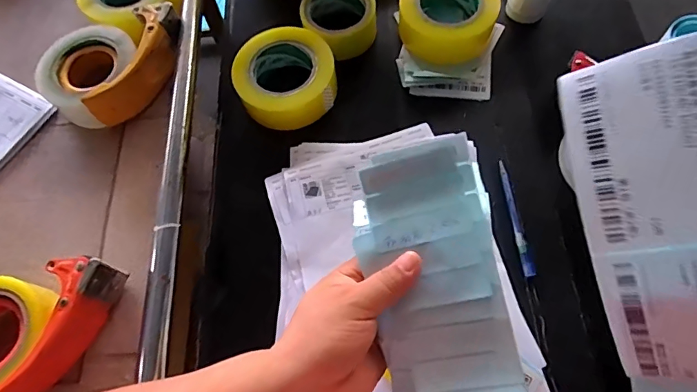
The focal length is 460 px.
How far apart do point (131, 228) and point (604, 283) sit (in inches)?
18.08

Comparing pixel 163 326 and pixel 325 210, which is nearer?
pixel 163 326

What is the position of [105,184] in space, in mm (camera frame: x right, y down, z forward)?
(-276, -13, 523)

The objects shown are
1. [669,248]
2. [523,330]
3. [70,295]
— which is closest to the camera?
[669,248]

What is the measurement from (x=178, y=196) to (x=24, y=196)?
0.203 metres

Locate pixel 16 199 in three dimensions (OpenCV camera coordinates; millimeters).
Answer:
(-377, 4, 524)

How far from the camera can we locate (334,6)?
625 millimetres

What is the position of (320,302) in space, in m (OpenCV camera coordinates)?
(-0.019, 0.073, 0.316)

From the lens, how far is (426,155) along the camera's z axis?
0.339 meters

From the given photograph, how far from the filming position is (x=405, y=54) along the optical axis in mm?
601

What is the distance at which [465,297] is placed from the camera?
32.0 cm

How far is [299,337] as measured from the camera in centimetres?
30.5

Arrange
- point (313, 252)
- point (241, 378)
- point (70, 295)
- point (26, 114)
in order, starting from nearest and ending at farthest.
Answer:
1. point (241, 378)
2. point (70, 295)
3. point (313, 252)
4. point (26, 114)

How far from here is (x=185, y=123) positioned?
20.06 inches

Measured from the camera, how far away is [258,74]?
1.921ft

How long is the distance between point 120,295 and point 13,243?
0.157 metres

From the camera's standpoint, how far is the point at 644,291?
244 mm

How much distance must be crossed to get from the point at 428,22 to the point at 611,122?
0.383 m

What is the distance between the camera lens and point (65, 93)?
1.768 ft

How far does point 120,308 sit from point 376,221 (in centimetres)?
30.1

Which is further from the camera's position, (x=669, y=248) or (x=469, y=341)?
(x=469, y=341)

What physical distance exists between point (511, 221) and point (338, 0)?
1.222 ft

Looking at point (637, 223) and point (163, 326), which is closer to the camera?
point (637, 223)
